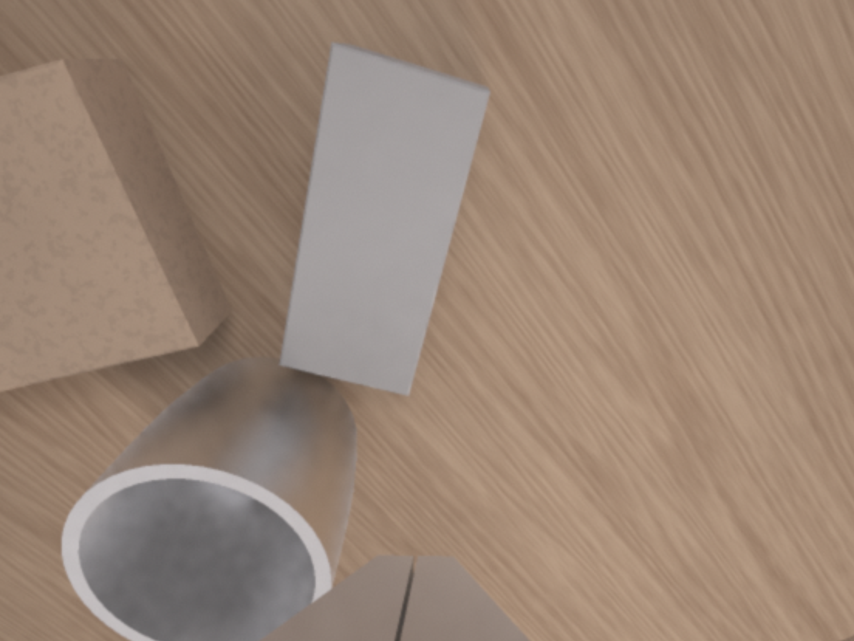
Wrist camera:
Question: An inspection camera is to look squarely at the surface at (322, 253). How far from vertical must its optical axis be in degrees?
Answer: 0

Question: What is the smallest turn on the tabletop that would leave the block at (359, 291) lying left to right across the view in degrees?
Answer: 76

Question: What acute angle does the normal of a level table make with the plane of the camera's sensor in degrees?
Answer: 67

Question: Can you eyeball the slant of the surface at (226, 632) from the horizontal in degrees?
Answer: 90

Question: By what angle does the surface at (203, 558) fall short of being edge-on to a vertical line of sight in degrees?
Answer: 3

